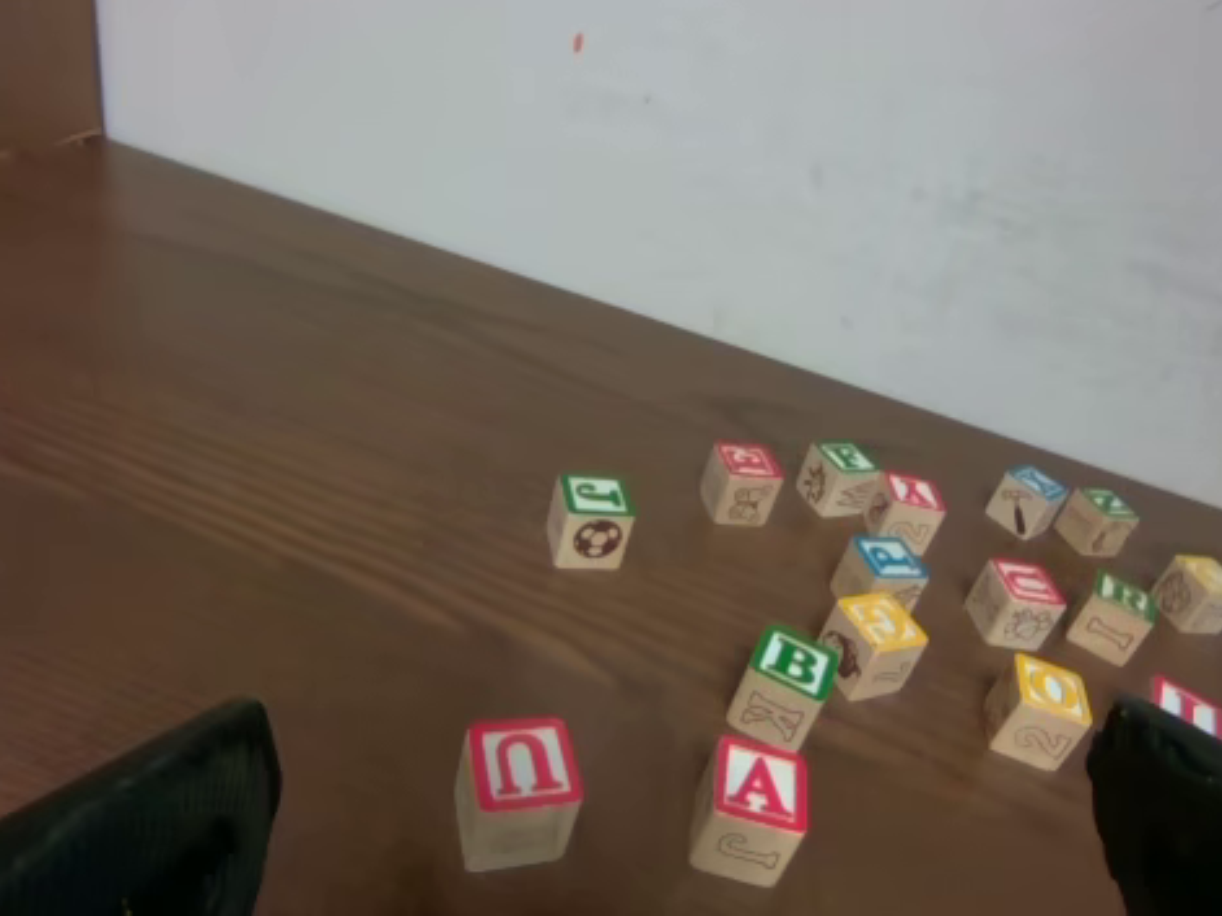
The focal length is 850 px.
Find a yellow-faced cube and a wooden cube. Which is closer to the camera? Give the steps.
Yellow-faced cube: pixel (1039, 712), depth ≈ 33.3 cm
Wooden cube: pixel (520, 795), depth ≈ 24.0 cm
Depths: 24.0 < 33.3
Answer: wooden cube
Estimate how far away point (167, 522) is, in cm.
33.1
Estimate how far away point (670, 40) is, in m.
0.544
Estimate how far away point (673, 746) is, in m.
0.307
